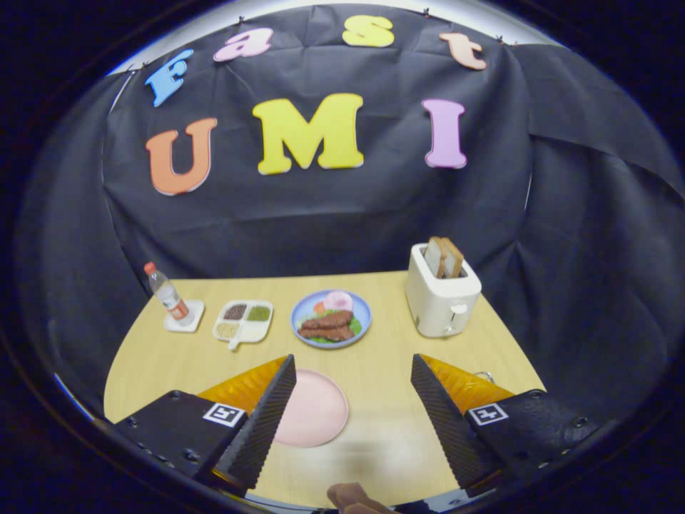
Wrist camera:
(1) The spot at pixel x=403, y=365 closer than the spot at pixel x=330, y=416? (yes/no)
Solution: no
(2) What's the distance to the spot at pixel x=185, y=205 from the camera position? Answer in cm.
Solution: About 69.1 cm from the camera.
(3) The spot at pixel x=393, y=386: less than 69 cm from camera? (yes/no)
Solution: yes
(4) Need the closer of the spot at pixel x=285, y=252 and the spot at pixel x=241, y=325 to the camera.
Solution: The spot at pixel x=241, y=325, it seems.
(5) Tell me the distance from the camera to the spot at pixel x=410, y=233. Answer in cm.
Solution: I'd estimate 84.2 cm.
(6) Kindly provide the distance between the spot at pixel x=241, y=325 and the spot at pixel x=185, y=205. Answer in cm.
Solution: Just about 55.5 cm.
(7) How far is the spot at pixel x=410, y=233 located from the spot at pixel x=403, y=365? Answer in cm.
Solution: Looks like 56.5 cm.
